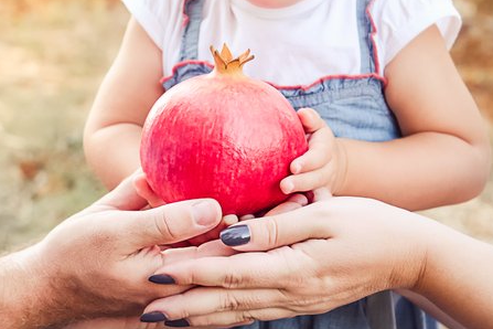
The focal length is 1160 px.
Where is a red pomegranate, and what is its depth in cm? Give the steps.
Location: (221, 140)
Edge pixels: (143, 169), (296, 114)
Apparent size = sqrt((296 - 143)^2 + (169 - 114)^2) = 163 px
True size ≈ 9.8 cm
Distance = focal length * true size / apparent size = 1160 * 9.8 / 163 = 69.7 cm
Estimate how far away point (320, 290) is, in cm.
74.4
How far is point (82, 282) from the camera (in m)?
0.772
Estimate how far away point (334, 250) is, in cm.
73.1
